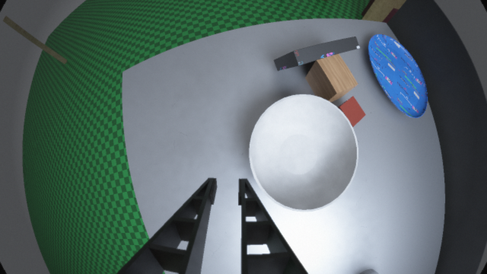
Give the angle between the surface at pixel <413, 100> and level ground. 1°
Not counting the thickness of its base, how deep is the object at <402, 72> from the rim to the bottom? 16mm
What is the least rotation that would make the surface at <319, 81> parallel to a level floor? 90°
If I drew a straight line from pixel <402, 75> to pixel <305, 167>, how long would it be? 380mm
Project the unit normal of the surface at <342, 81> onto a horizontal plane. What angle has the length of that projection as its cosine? 90°
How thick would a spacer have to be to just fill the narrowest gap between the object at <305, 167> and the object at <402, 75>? 167mm
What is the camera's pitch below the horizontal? 81°
